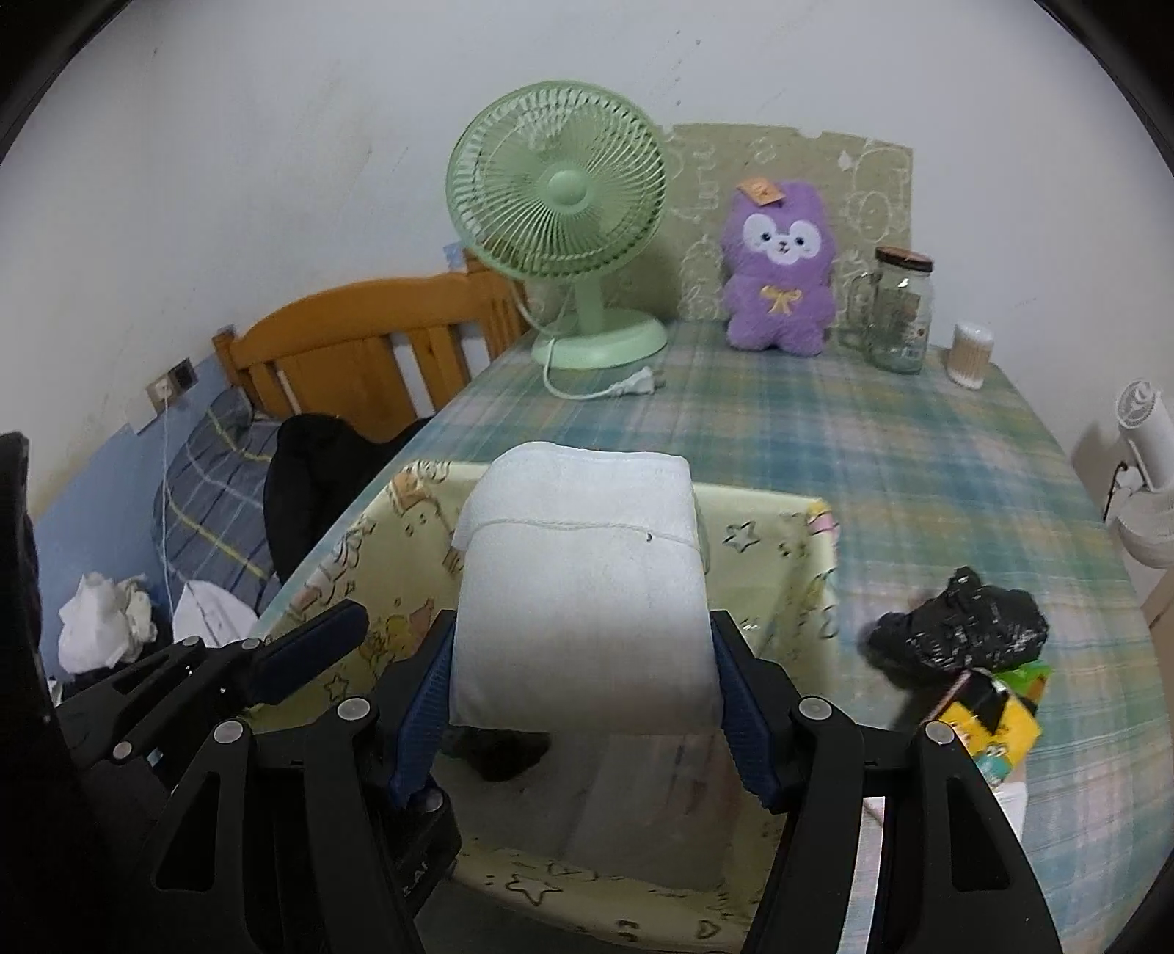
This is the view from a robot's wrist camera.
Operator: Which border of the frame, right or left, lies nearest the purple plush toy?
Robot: right
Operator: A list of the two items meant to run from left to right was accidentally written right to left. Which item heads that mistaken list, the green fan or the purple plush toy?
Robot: the purple plush toy
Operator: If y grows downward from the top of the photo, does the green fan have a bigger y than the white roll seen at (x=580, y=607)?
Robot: no
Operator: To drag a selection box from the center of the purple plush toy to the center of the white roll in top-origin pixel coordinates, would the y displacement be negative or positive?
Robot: positive
